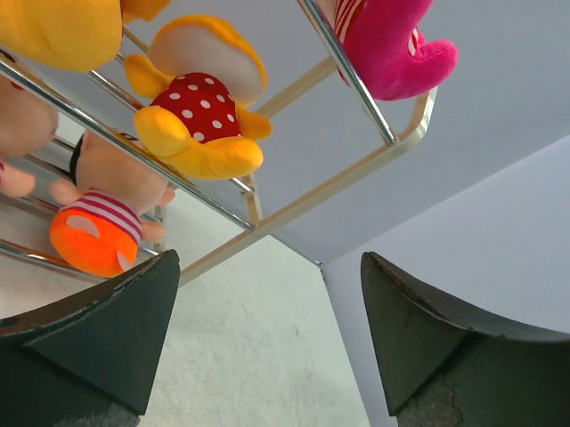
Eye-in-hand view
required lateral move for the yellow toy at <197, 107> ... Left
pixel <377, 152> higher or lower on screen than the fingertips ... Higher
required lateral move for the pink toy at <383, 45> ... Right
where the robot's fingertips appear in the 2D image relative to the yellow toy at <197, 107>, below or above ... Below
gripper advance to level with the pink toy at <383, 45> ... 160 mm
